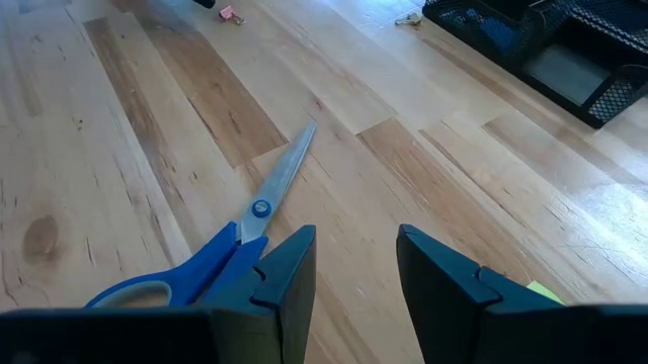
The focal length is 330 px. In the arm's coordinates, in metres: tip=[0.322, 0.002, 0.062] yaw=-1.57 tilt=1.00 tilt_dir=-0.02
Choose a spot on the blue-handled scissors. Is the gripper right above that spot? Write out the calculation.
Blue-handled scissors: at (228, 256)
Where the gripper would land: (346, 306)
Offset right in the image ≈ -0.064 m
Offset up in the image ≈ 0.024 m
Image right, in the arm's axes = (cos(yaw), sin(yaw)) = (cos(-1.57), sin(-1.57)) = (0.001, -1.000)
Image up, in the arm's axes = (-sin(yaw), cos(yaw)) = (1.000, 0.001)
Move = offset right × image right + offset up × image up = -0.064 × (0.001, -1.000) + 0.024 × (1.000, 0.001) = (0.024, 0.064) m
Target = tip + move = (0.322, 0.002) + (0.024, 0.064) = (0.346, 0.066) m
Distance to move = √(0.024² + 0.064²) = 0.068 m
Lined up (within 0.02 m)? 0.068 ≥ 0.02, so no
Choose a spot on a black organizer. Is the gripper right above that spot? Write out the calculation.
Black organizer: at (568, 43)
Where the gripper would land: (346, 306)
Offset right in the image ≈ 0.231 m
Offset up in the image ≈ 0.261 m
Image right, in the arm's axes = (cos(yaw), sin(yaw)) = (cos(-1.57), sin(-1.57)) = (0.001, -1.000)
Image up, in the arm's axes = (-sin(yaw), cos(yaw)) = (1.000, 0.001)
Move = offset right × image right + offset up × image up = 0.231 × (0.001, -1.000) + 0.261 × (1.000, 0.001) = (0.261, -0.231) m
Target = tip + move = (0.322, 0.002) + (0.261, -0.231) = (0.583, -0.229) m
Distance to move = √(0.261² + (-0.231)²) = 0.349 m
Lined up (within 0.02 m)? 0.349 ≥ 0.02, so no
